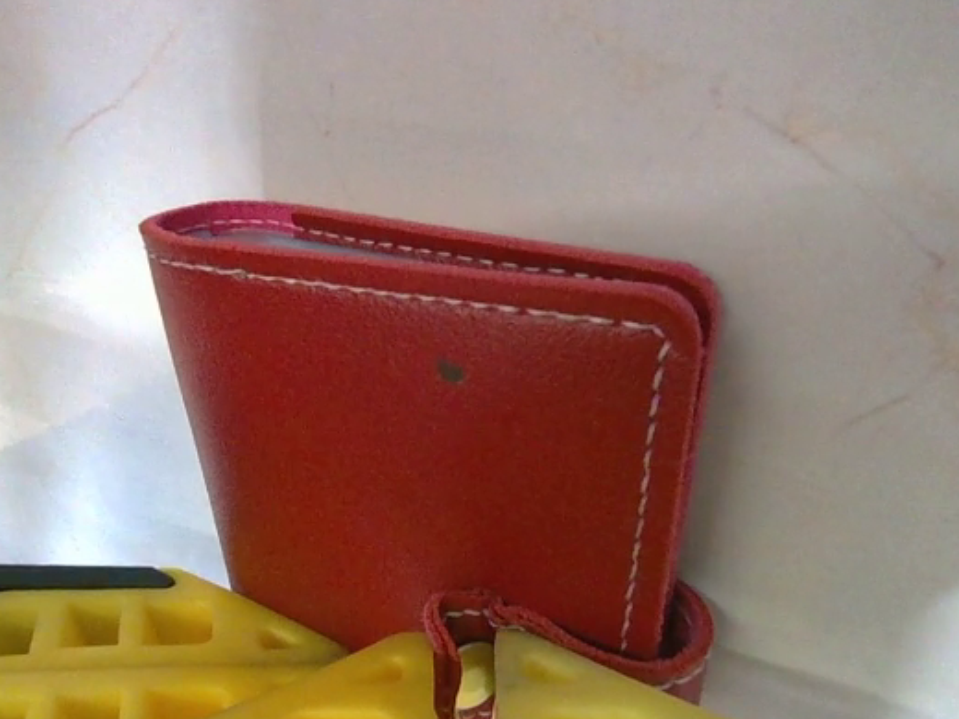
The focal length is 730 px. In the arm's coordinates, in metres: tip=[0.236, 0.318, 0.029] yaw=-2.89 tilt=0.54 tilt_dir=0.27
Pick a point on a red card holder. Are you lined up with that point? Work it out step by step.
Red card holder: pixel (445, 415)
Spot straight below the gripper: (469, 670)
Error right in the picture ≈ -0.004 m
Error up in the picture ≈ 0.036 m
Picture right, in the arm's axes = (cos(yaw), sin(yaw)) = (cos(-2.89), sin(-2.89)) = (-0.969, -0.249)
Picture up, in the arm's axes = (-sin(yaw), cos(yaw)) = (0.249, -0.969)
Move = error right * picture right + error up * picture up = -0.004 * (-0.969, -0.249) + 0.036 * (0.249, -0.969) = (0.013, -0.034) m
New position = tip + move = (0.236, 0.318) + (0.013, -0.034) = (0.249, 0.284) m
Distance to move = sqrt(0.013^2 + (-0.034)^2) = 0.036 m
Lined up (within 0.02 m)? 0.036 >= 0.02, so no
